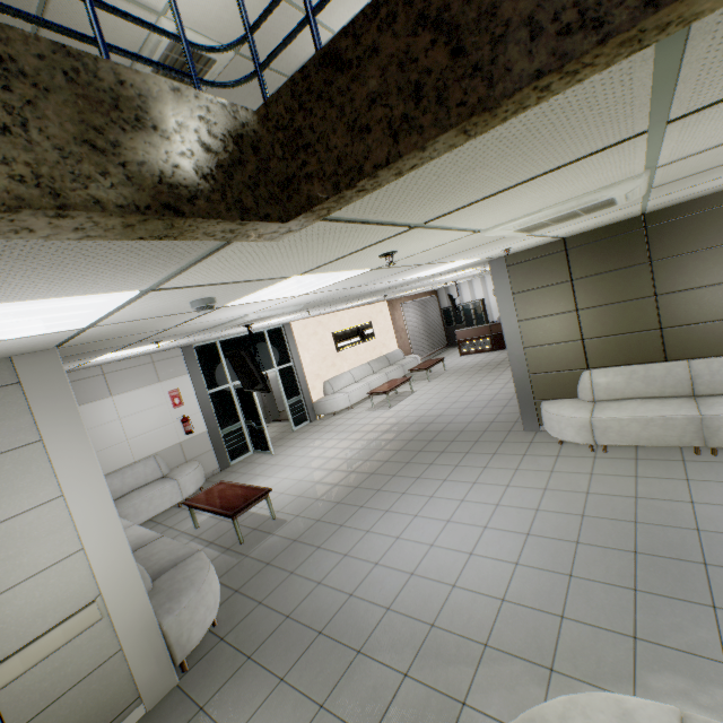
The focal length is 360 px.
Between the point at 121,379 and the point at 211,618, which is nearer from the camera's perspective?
the point at 211,618

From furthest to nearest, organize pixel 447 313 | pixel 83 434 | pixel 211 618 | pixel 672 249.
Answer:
pixel 447 313
pixel 672 249
pixel 211 618
pixel 83 434

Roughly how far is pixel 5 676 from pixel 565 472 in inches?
241

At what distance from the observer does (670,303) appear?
5223 mm

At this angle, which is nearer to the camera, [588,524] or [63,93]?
[63,93]

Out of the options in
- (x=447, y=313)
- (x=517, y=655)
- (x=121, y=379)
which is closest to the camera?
(x=517, y=655)

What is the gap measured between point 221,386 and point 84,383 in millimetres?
2982

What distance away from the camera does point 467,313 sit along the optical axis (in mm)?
18766

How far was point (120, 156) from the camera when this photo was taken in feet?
2.28

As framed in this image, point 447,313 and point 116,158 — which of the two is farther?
point 447,313

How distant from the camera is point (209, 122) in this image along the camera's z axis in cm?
86

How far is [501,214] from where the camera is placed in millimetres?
2219

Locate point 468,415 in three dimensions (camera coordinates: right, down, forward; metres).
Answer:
(2.54, 1.28, 8.62)

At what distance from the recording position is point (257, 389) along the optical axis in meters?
6.68

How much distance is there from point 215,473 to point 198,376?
98.0 inches

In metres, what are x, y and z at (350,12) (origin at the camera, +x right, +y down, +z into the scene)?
(-0.14, -4.61, 4.79)

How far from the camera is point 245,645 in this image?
3.66 meters

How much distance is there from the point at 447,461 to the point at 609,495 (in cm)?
254

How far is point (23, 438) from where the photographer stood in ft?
9.32

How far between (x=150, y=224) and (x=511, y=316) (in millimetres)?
6589

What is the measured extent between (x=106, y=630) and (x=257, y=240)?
3822 mm

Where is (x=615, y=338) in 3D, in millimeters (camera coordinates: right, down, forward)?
(4012, -366, 5719)

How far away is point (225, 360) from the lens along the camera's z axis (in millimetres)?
9789
